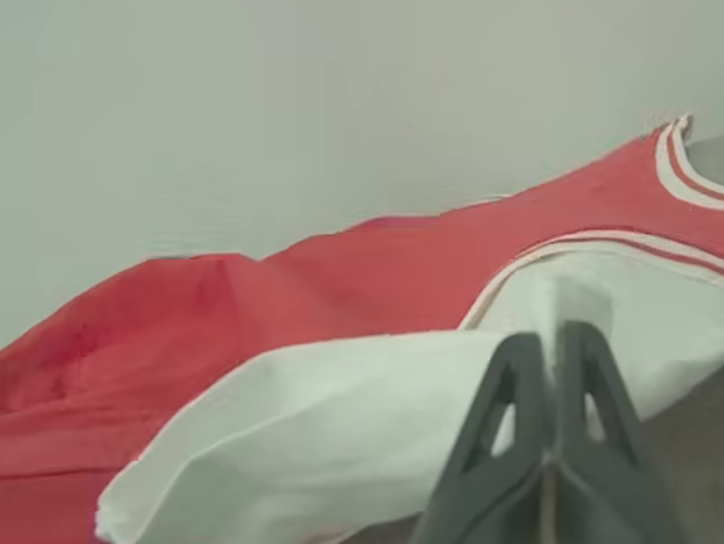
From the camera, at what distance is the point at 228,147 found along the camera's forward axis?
0.627 meters

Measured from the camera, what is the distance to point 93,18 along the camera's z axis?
617 millimetres

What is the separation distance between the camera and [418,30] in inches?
20.24

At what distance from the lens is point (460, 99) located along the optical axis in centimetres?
52.8

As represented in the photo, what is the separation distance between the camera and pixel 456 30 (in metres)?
0.503

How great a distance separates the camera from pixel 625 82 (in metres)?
0.475

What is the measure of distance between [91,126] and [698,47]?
1.531ft

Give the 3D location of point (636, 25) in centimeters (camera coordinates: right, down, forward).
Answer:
(16.5, -15.1, 45.4)

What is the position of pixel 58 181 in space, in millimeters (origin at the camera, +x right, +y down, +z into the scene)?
(-247, -75, 718)

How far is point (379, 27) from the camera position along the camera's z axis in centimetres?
52.4

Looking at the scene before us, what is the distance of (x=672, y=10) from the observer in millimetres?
440

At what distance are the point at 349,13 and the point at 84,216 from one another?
0.323 meters

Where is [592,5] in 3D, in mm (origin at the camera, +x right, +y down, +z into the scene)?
(138, -163, 459)

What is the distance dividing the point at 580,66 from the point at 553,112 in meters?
0.037

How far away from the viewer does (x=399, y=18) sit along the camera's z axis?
1.689ft
